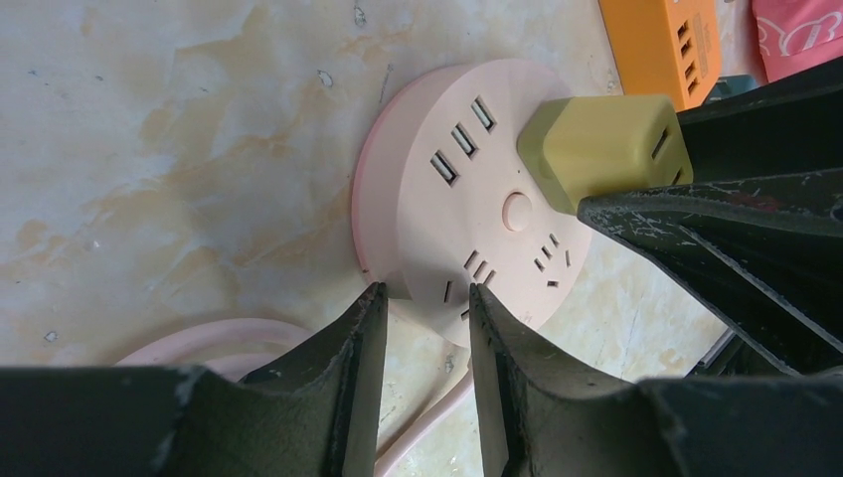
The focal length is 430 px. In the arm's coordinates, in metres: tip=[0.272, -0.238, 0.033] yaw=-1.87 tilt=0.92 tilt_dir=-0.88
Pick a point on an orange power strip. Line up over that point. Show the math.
Orange power strip: at (662, 30)
Spot straight below the gripper: (428, 294)
Offset right in the image ≈ 0.132 m
Offset up in the image ≈ 0.111 m
Image right, in the arm's axes = (cos(yaw), sin(yaw)) = (cos(-1.87), sin(-1.87)) = (-0.295, -0.956)
Image up, in the arm's axes = (-sin(yaw), cos(yaw)) = (0.956, -0.295)
Move = offset right × image right + offset up × image up = 0.132 × (-0.295, -0.956) + 0.111 × (0.956, -0.295) = (0.067, -0.159) m
Goal = tip + move = (0.272, -0.238) + (0.067, -0.159) = (0.339, -0.397) m
Length of the move = √(0.067² + (-0.159)²) = 0.173 m
Lined up before the move (within 0.02 m)? 0.173 ≥ 0.02, so no
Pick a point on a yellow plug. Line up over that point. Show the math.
Yellow plug: at (601, 144)
Spot straight below the gripper: (428, 294)
Offset right in the image ≈ 0.032 m
Offset up in the image ≈ 0.050 m
Image right, in the arm's axes = (cos(yaw), sin(yaw)) = (cos(-1.87), sin(-1.87)) = (-0.295, -0.956)
Image up, in the arm's axes = (-sin(yaw), cos(yaw)) = (0.956, -0.295)
Move = offset right × image right + offset up × image up = 0.032 × (-0.295, -0.956) + 0.050 × (0.956, -0.295) = (0.038, -0.045) m
Goal = tip + move = (0.272, -0.238) + (0.038, -0.045) = (0.310, -0.283) m
Length of the move = √(0.038² + (-0.045)²) = 0.059 m
Lined up before the move (within 0.02 m)? 0.059 ≥ 0.02, so no
